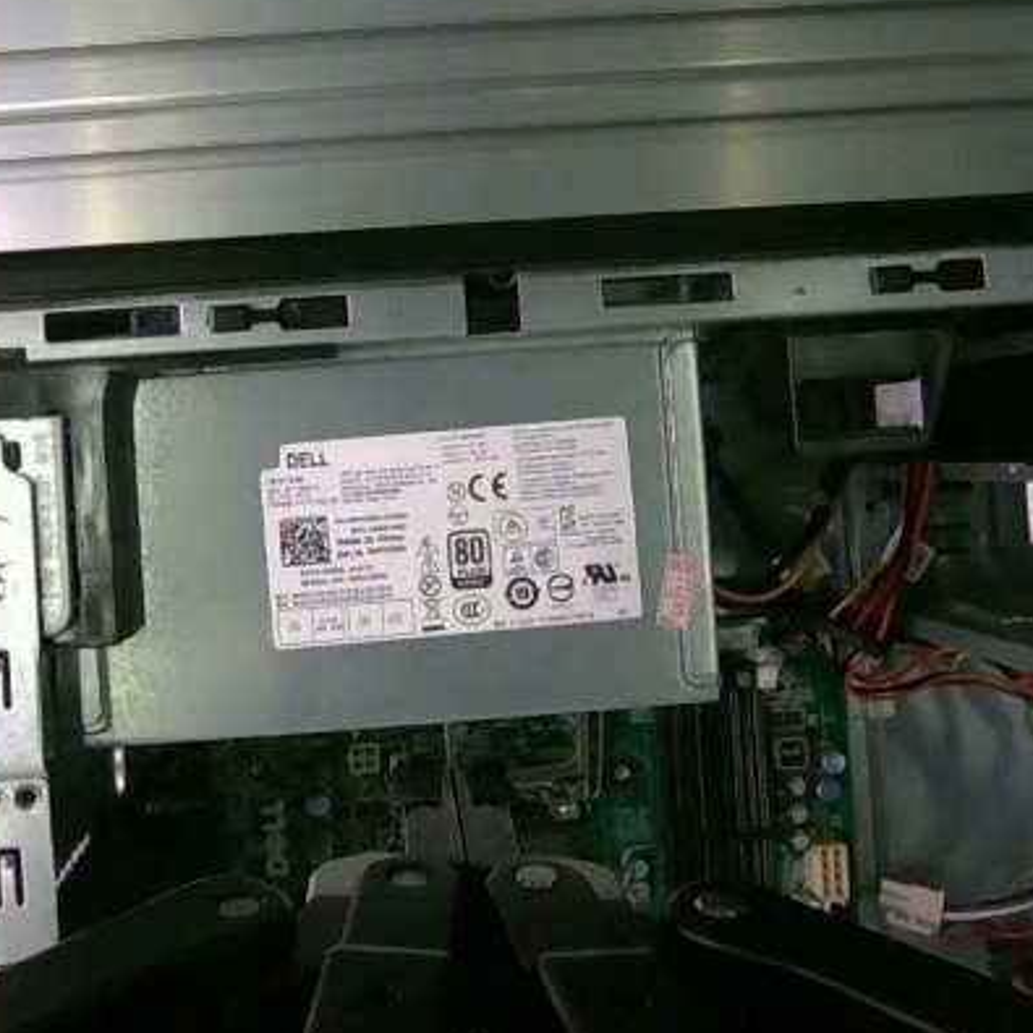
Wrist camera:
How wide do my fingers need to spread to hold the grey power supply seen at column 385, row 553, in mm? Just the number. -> 75
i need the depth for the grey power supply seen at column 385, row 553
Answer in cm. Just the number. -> 21
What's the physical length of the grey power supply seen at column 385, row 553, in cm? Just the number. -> 12
